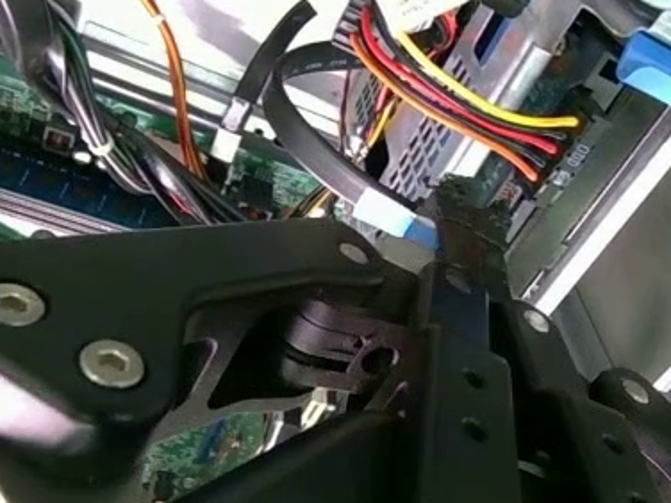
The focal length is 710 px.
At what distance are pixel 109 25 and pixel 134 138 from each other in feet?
0.23

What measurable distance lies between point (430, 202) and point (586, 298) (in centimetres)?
14.4

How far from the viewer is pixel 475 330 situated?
110mm

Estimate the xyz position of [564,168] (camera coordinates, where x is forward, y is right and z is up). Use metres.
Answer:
(0.151, 0.050, 0.018)

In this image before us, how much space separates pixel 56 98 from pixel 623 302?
20.1cm

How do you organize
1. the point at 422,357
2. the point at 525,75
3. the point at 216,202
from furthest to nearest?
the point at 216,202 > the point at 525,75 > the point at 422,357

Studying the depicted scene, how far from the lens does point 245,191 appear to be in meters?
0.32

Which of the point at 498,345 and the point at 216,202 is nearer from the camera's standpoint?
the point at 498,345

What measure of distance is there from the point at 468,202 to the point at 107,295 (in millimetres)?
94

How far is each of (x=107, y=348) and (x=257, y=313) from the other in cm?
2.9

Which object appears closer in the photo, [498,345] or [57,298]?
[57,298]

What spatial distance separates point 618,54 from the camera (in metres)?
0.15

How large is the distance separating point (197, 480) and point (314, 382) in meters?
0.36

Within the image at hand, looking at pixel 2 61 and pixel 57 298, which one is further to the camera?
pixel 2 61

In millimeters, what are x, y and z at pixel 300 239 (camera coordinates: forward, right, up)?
(111, -5, 2)

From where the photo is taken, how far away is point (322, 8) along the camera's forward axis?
9.95 inches

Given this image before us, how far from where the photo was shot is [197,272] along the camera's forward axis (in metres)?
0.09

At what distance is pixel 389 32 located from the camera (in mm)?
154

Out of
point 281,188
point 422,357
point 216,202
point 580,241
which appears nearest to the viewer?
point 422,357

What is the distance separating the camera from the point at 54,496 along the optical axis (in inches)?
2.71

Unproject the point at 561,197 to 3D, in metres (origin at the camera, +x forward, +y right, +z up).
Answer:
(0.169, 0.055, 0.013)

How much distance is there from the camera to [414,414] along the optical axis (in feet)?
0.27

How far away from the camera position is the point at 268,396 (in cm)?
10.8
